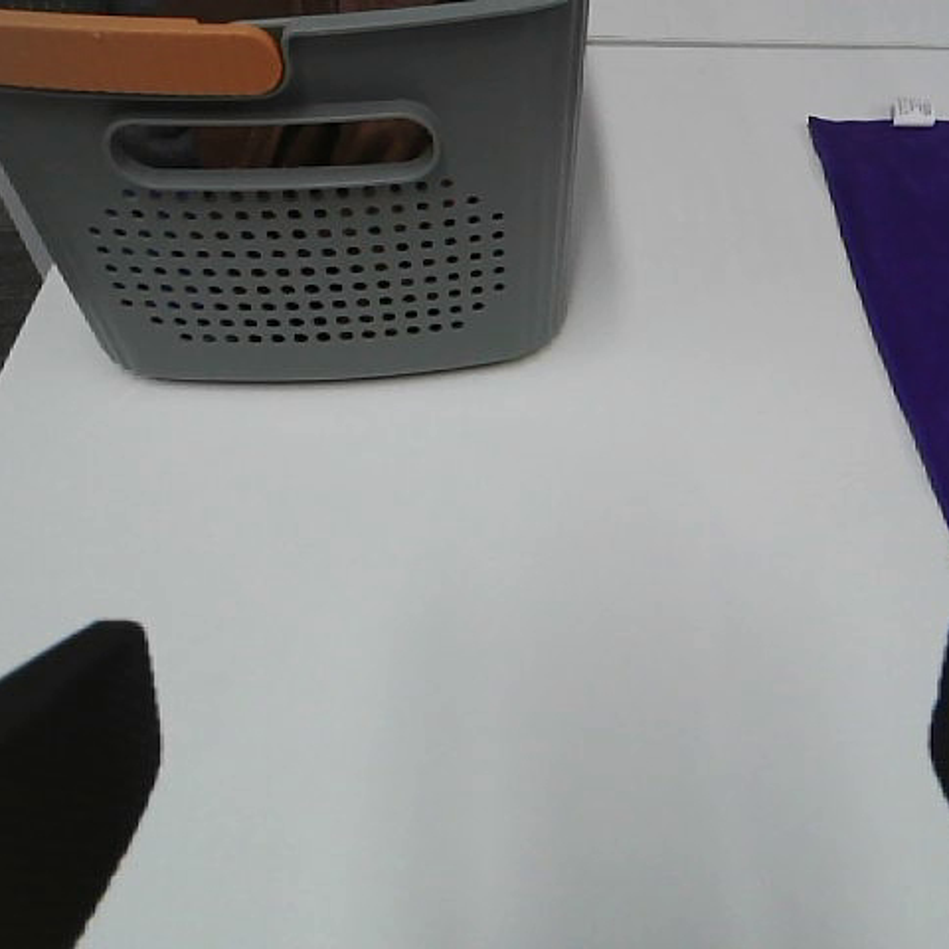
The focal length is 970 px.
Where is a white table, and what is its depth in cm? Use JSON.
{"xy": [515, 556], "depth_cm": 41.9}
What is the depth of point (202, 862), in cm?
33.8
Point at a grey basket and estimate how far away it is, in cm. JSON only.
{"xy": [337, 259], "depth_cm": 41.1}
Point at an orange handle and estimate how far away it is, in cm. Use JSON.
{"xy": [99, 48], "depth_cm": 32.4}
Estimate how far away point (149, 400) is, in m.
0.47
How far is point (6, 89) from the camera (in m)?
0.34
